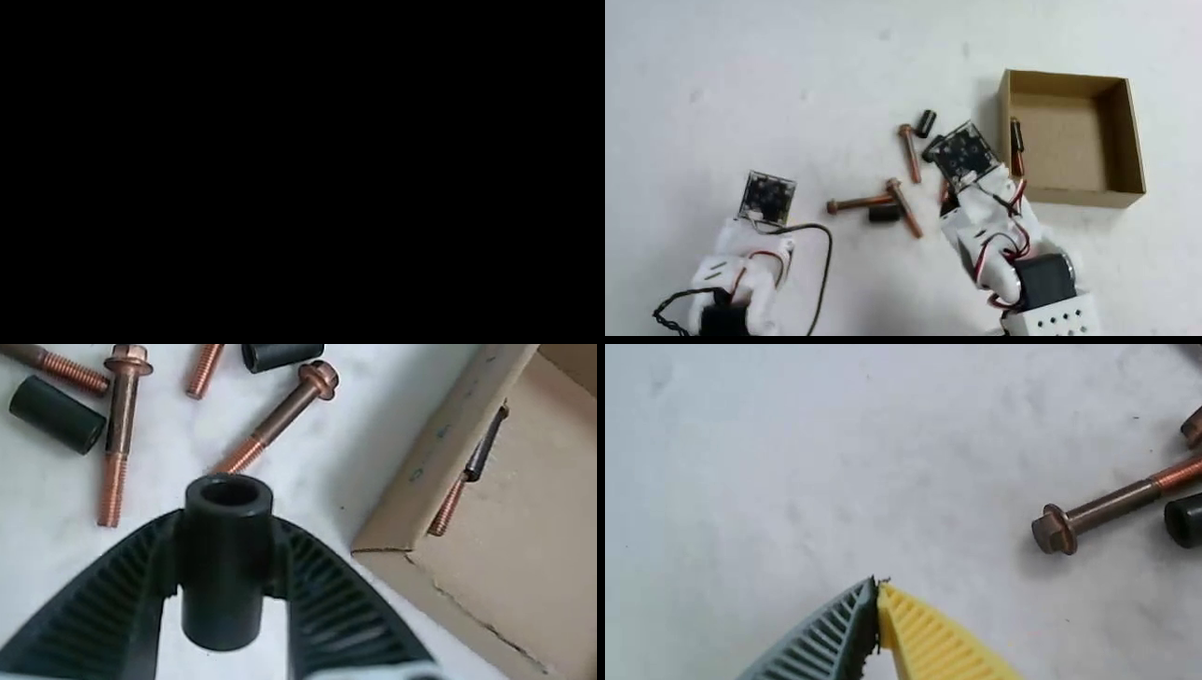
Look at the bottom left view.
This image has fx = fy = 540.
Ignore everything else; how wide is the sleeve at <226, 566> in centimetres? ~2.2 centimeters
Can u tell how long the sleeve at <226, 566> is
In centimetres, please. ~4.2 centimeters
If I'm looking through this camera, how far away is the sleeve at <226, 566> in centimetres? ~12.0 centimeters
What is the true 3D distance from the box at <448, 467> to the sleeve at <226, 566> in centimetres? ~11.9 centimeters
